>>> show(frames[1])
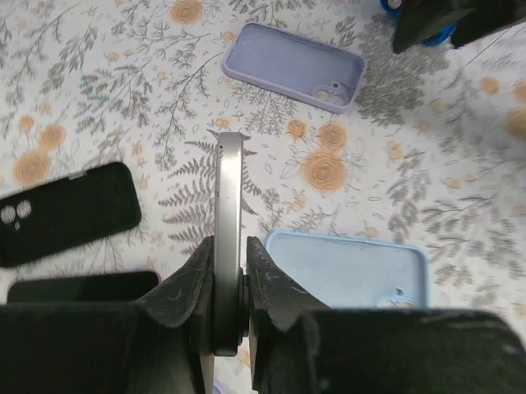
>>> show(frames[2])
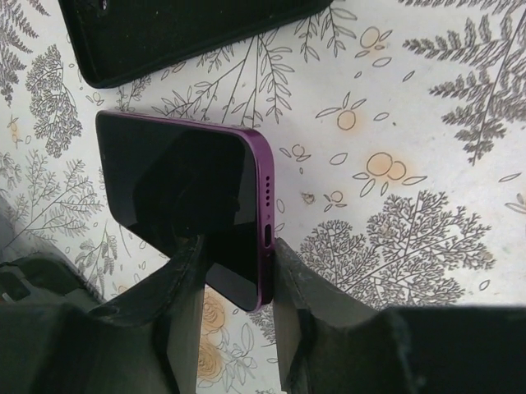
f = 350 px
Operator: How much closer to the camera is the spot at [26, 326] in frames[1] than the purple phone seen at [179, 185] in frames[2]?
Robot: 0.13 m
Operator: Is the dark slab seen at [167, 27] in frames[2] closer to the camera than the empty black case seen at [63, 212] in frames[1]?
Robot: Yes
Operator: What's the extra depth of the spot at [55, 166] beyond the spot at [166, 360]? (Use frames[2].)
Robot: 0.18 m
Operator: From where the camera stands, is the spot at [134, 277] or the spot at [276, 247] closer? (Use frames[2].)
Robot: The spot at [276, 247]
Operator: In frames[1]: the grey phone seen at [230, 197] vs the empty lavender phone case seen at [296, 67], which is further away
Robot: The empty lavender phone case
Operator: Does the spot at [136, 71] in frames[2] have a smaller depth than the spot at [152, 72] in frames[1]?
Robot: Yes
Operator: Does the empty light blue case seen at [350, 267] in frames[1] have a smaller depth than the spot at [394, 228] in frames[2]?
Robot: No
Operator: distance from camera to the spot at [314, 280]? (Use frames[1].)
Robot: 0.34 m
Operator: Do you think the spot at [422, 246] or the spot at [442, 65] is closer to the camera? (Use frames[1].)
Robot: The spot at [422, 246]
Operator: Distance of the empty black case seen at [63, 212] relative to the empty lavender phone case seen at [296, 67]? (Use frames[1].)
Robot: 0.30 m
